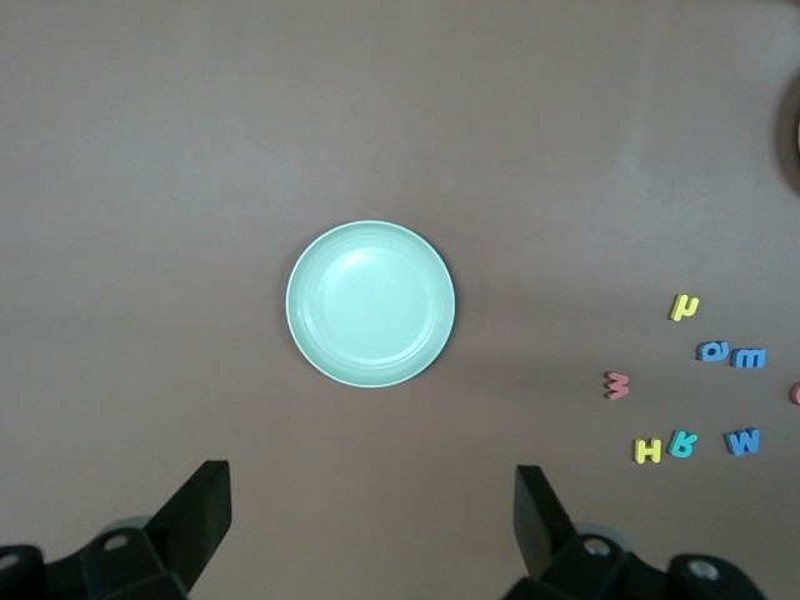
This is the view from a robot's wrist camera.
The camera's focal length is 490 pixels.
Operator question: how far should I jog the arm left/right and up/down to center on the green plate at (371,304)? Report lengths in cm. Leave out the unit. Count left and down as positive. +2.9, -2.6
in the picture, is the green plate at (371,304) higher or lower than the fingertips higher
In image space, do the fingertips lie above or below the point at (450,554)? above
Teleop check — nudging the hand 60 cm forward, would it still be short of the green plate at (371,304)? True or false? false
